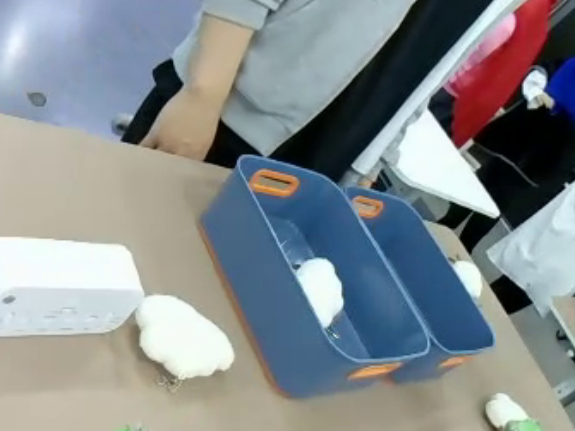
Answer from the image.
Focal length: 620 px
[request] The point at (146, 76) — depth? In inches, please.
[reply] 102.3
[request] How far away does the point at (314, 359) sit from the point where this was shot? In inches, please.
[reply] 23.4
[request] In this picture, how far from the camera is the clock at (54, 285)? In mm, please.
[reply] 437
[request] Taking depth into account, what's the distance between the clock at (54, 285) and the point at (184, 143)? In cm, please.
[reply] 43.5
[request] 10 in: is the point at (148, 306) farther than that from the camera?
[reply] yes
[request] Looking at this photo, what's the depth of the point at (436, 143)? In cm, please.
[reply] 183.3
